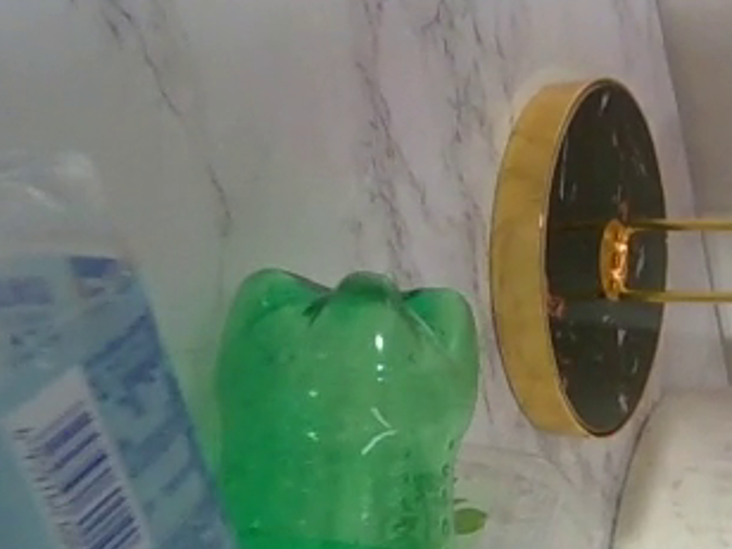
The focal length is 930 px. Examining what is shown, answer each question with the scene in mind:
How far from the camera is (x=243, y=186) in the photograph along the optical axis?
0.791 ft

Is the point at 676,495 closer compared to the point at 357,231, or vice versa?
the point at 357,231

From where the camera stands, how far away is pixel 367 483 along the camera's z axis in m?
0.201

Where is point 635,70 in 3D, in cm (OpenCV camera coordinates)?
(13.8, -10.5, 48.8)

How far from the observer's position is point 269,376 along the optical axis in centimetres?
20.7

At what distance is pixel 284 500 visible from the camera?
199 millimetres

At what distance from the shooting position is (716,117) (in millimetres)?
553

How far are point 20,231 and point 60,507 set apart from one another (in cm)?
3.8

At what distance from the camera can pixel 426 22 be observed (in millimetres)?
317

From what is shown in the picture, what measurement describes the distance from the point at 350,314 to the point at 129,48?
0.078 metres

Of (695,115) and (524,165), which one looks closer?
(524,165)

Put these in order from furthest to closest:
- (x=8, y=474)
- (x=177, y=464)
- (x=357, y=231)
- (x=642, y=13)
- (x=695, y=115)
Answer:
(x=695, y=115) → (x=642, y=13) → (x=357, y=231) → (x=177, y=464) → (x=8, y=474)

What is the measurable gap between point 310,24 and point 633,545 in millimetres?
321

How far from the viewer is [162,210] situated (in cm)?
21.8

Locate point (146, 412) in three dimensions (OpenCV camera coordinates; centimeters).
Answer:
(-3.3, 2.1, 14.0)

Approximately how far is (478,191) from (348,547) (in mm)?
181

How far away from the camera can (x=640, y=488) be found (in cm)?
47.5

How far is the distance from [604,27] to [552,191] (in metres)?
0.140

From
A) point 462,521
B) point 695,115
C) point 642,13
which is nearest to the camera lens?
point 462,521

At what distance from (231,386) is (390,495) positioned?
44 mm

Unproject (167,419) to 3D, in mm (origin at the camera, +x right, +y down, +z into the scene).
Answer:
(-31, 23, 144)

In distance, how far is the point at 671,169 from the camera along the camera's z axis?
54.2 centimetres

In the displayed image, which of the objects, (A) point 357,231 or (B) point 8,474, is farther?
(A) point 357,231
